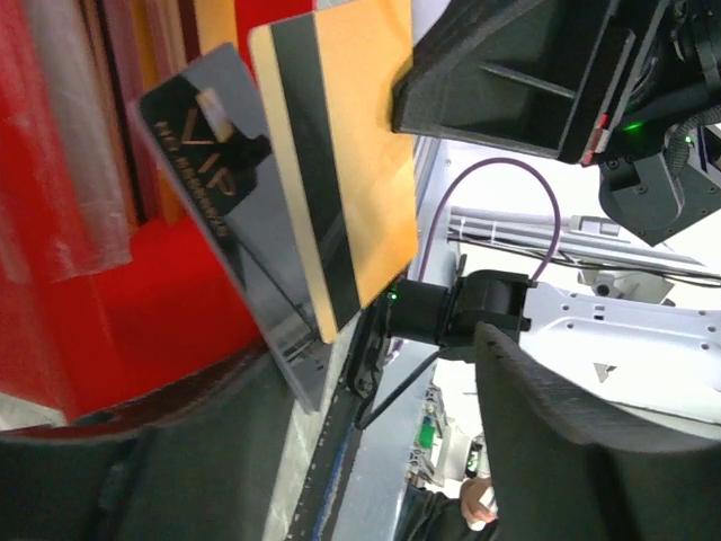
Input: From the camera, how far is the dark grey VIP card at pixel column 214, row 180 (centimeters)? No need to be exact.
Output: Approx. 11 centimeters
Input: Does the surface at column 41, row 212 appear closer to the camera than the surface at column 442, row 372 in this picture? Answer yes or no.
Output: Yes
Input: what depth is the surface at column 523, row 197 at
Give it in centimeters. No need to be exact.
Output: Approx. 75 centimeters
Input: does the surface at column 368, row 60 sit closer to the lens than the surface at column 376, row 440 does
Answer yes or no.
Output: Yes
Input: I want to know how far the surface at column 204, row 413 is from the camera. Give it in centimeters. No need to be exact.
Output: Approx. 8 centimeters
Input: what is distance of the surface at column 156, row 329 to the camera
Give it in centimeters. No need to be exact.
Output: Approx. 14 centimeters
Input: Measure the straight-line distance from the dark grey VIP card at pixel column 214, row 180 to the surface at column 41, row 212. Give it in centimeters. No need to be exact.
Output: Approx. 4 centimeters
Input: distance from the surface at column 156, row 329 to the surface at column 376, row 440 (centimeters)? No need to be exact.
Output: Approx. 52 centimeters
